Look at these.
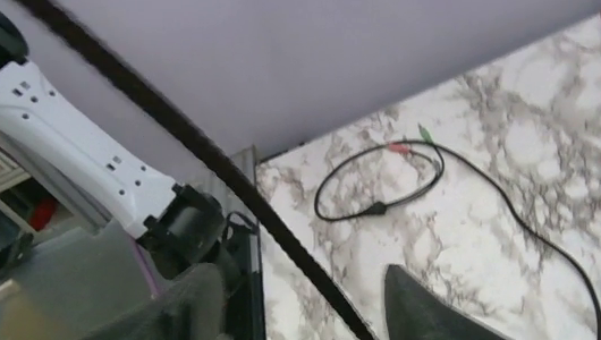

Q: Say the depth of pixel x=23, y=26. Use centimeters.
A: I'd estimate 68.7 centimeters.
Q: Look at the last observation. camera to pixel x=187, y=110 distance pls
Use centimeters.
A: Close to 78.7 centimeters.
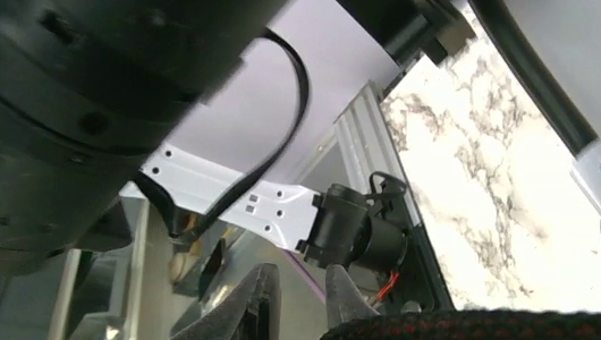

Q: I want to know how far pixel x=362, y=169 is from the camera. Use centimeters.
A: The depth is 70.7 centimeters.
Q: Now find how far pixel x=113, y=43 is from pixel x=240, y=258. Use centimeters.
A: Looks like 87.6 centimeters.
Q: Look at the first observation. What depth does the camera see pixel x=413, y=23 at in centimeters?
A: Somewhere near 73.9 centimeters.
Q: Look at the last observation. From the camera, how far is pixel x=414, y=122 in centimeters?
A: Approximately 64.4 centimeters.
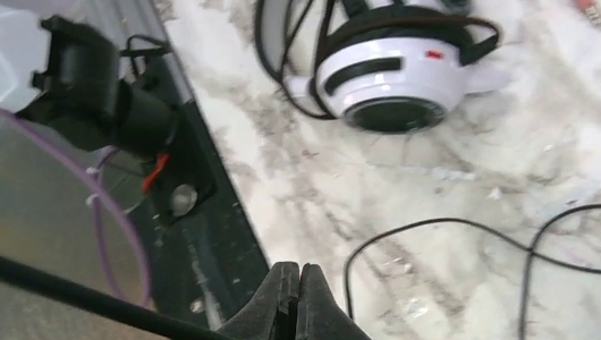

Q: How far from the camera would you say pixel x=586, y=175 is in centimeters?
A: About 29.4 centimeters.
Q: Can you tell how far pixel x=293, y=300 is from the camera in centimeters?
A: Estimated at 10.8 centimeters.
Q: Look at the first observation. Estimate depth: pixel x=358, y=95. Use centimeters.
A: Its depth is about 79.7 centimeters.
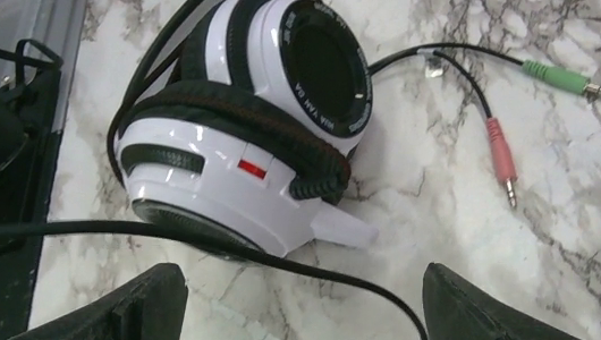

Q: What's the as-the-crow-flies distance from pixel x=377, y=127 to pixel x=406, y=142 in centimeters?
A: Approximately 2.2 centimeters.
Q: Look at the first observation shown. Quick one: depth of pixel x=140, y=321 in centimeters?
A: The depth is 9.6 centimeters.
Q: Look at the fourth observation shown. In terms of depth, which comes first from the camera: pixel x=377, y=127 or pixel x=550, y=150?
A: That would be pixel x=550, y=150.
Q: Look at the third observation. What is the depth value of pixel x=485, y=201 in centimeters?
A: Roughly 32.3 centimeters from the viewpoint.
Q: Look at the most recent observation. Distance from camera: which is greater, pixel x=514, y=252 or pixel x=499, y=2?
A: Pixel x=499, y=2 is further away.
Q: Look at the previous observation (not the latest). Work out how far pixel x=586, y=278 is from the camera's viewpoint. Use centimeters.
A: Its depth is about 27.8 centimeters.
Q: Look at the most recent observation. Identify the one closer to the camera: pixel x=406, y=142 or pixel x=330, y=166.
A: pixel x=330, y=166
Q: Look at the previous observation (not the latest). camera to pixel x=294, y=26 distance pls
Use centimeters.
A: I'd say 45.8 centimeters.
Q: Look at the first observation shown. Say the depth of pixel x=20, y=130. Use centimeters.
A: That's 47.1 centimeters.
